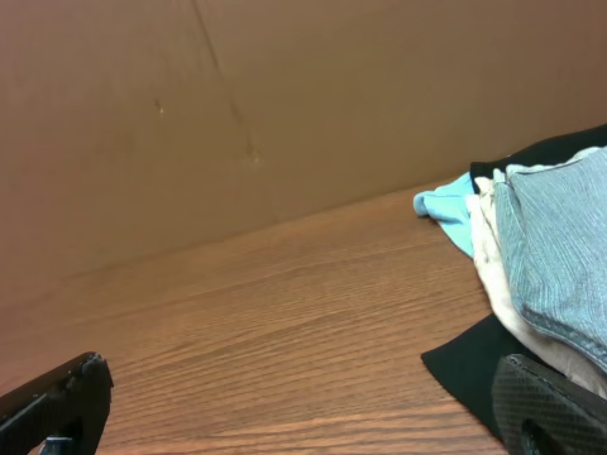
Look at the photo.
Query: Once the photo is flipped top to bottom, which side of the frame holds the sky-blue garment at (x=440, y=202), right or left?
(a) right
(b) left
Result: a
Query: When adding a border on one side to centre the sky-blue garment at (x=440, y=202), which side gets the border, right or left?
(a) right
(b) left
Result: a
